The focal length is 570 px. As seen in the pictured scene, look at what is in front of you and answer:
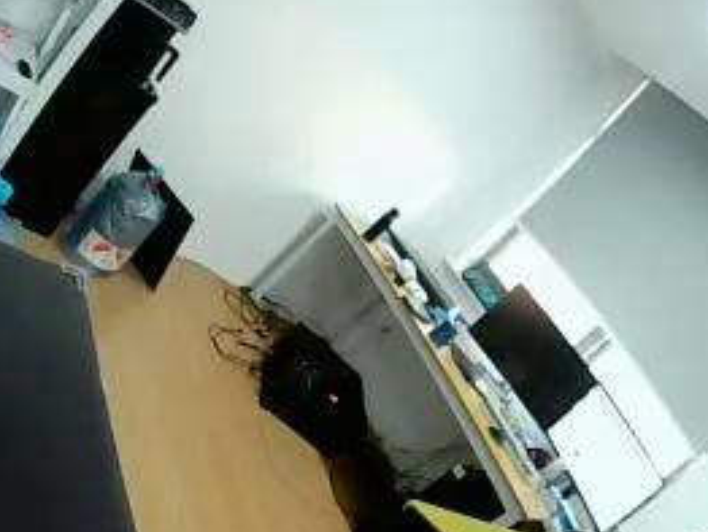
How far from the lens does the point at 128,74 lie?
5.819 feet

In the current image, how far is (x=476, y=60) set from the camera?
8.309ft

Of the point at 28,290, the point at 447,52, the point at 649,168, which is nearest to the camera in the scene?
the point at 28,290

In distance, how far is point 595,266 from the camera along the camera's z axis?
275.3 cm

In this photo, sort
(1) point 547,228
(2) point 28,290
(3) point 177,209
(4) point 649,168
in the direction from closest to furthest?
(2) point 28,290, (3) point 177,209, (4) point 649,168, (1) point 547,228

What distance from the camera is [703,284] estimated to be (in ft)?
7.704

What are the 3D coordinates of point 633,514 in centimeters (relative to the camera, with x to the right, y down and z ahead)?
(127.9, 100.9, 210.5)

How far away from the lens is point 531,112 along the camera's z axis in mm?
2819

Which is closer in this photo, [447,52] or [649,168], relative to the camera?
[447,52]

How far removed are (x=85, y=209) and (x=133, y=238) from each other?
9.55 inches

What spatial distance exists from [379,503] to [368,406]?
696 mm

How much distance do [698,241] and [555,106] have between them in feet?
3.321

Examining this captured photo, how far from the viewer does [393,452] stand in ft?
9.644

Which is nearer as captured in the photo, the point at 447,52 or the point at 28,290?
the point at 28,290

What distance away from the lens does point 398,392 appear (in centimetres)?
306.6

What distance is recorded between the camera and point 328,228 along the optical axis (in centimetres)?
285.5

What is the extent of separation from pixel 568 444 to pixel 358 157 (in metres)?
1.652

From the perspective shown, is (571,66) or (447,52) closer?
(447,52)

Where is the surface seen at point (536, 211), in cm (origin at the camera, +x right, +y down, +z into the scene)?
(103.5, -30.8, 309.5)

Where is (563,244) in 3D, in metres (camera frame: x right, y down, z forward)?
(1.129, -0.128, 2.917)

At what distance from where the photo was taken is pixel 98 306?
1.895 metres

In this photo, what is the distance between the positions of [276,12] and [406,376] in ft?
6.403

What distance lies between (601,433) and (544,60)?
176.9cm
